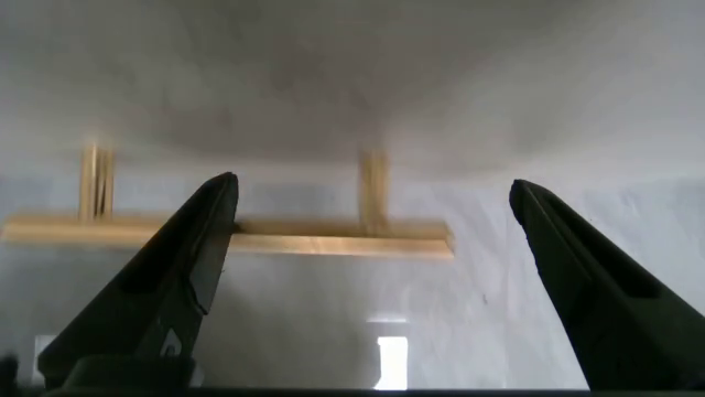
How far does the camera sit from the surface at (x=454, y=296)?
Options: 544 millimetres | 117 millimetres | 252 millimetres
544 millimetres
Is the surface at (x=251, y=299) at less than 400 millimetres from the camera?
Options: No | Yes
No
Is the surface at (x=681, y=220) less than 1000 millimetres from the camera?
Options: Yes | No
Yes
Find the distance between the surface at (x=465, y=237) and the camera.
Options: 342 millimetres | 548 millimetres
548 millimetres
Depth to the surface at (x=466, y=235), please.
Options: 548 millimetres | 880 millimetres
548 millimetres
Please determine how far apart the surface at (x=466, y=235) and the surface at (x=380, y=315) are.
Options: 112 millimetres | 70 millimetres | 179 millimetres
179 millimetres
